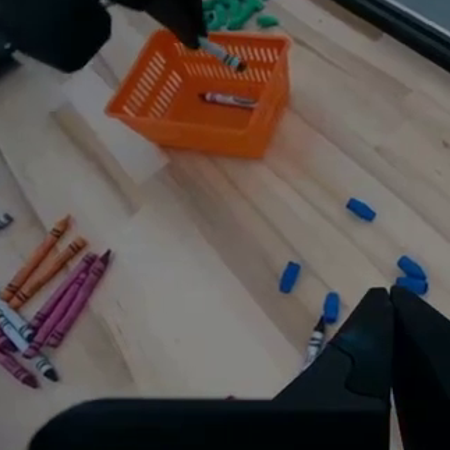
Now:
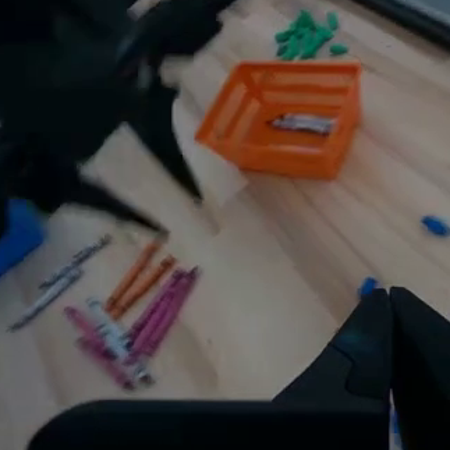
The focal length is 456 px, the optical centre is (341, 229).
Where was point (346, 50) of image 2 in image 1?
[276, 23]
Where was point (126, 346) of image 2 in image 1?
[27, 337]
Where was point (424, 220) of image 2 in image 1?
[348, 203]
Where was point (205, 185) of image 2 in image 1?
[119, 163]
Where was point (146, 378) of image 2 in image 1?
[51, 372]
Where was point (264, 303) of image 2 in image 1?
[181, 289]
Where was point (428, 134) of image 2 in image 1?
[357, 115]
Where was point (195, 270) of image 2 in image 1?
[108, 255]
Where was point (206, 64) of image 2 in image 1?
[126, 29]
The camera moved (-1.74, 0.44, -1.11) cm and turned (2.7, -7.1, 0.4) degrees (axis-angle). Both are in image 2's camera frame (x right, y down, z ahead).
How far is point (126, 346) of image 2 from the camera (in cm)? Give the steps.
Same point in image 1: (27, 337)
Lens distortion: too large to triangulate
Depth by eye: about 41.7 cm
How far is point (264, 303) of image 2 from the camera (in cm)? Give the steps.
Same point in image 1: (181, 289)
Lens distortion: small
Corrected for the turn = (181, 289) rotated by (-2.7, 7.1, -0.4) degrees = (242, 309)
Parallax in x = 242 - 264 = -22 px
Pixels from centre = 242 - 341 = -99 px
Depth = (focal length * move right - pixels from centre * move ahead) / parallax = (456 * (-1.74) - (-99) * (-1.11)) / (-22) = (-793.44 - 109.89) / (-22) = -903.33 / (-22) = 41.1 cm
